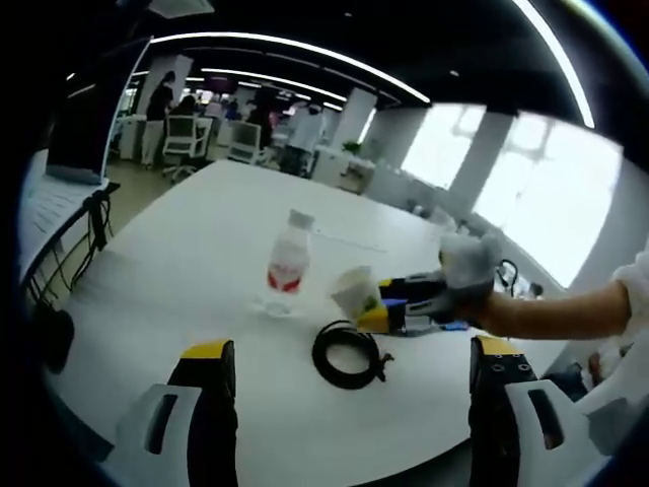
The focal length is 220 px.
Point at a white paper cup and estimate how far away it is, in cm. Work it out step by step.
Position in the image: (355, 293)
Edge pixels: (345, 272), (367, 311)
Size in pixels = √((367 − 345)² + (311 − 272)²) = 45 px
Physical size ≈ 6.0 cm
Depth = focal length × physical size ÷ size in pixels = 220 × 6.0 ÷ 45 = 29.3 cm
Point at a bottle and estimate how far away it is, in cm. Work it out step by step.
Position in the image: (291, 253)
Edge pixels: (270, 258), (305, 269)
Size in pixels = √((305 − 270)² + (269 − 258)²) = 37 px
Physical size ≈ 4.8 cm
Depth = focal length × physical size ÷ size in pixels = 220 × 4.8 ÷ 37 = 28.5 cm
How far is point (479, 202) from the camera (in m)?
2.60
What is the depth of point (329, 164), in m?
3.07
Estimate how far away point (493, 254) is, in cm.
20.9
